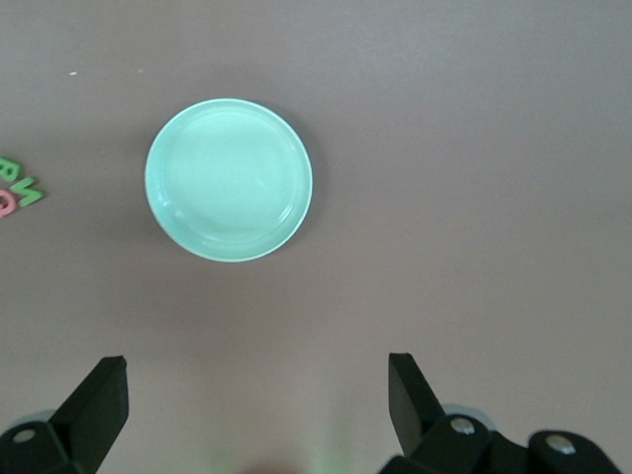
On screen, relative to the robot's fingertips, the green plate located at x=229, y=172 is higher.
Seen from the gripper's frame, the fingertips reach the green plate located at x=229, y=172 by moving 55 millimetres to the left, 49 millimetres up and 391 millimetres forward.
